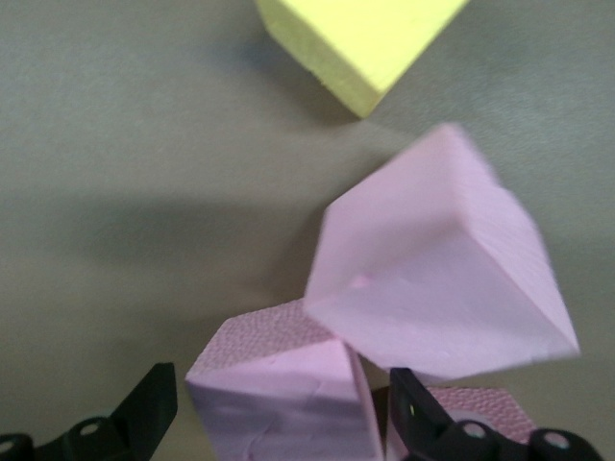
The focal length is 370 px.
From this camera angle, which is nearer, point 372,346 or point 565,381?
point 372,346

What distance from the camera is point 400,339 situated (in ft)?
0.420

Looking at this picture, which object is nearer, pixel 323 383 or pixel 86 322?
pixel 323 383

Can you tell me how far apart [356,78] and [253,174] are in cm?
7.6

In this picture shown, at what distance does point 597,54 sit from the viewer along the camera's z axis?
16.2 centimetres

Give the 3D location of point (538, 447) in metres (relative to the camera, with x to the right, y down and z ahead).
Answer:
(0.057, 0.053, 0.091)

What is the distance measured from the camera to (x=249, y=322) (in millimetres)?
172

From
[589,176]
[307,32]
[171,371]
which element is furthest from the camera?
[589,176]

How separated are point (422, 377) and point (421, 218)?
0.073 metres

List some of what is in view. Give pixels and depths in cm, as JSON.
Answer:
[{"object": "yellow cube", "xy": [356, 38], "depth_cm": 11.0}]

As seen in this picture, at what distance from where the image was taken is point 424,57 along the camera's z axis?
0.166 meters

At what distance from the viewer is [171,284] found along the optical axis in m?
0.187

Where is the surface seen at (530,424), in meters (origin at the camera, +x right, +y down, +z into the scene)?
(0.101, 0.088, 0.168)

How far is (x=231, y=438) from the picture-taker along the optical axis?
130 millimetres

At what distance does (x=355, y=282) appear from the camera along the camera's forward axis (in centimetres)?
11.3

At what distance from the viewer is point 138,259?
186 mm

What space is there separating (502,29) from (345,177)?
9.4 cm

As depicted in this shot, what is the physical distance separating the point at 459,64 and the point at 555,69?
0.042 meters
